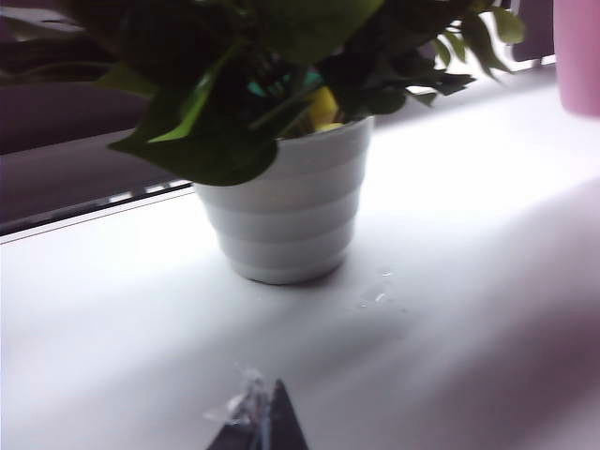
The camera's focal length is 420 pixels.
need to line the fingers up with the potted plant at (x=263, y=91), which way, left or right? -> left
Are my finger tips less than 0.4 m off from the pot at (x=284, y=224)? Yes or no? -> Yes
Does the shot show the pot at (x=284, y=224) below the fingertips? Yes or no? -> No
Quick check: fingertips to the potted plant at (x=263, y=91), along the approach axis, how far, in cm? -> 16.4
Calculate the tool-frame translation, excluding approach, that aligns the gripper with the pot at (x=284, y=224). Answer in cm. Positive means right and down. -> [-1.0, 6.7]
